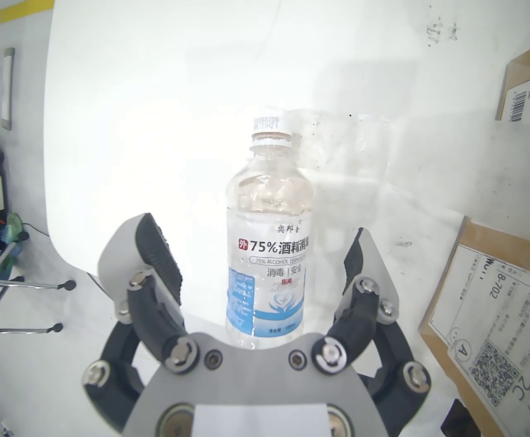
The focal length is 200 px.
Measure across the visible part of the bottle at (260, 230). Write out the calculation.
True size ≈ 5.7 cm
Edge pixels: (227, 230), (309, 230)
Size in the image = 309 - 227 = 82 px
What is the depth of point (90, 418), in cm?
151.7
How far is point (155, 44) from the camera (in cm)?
17.6
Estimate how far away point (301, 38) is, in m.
0.149
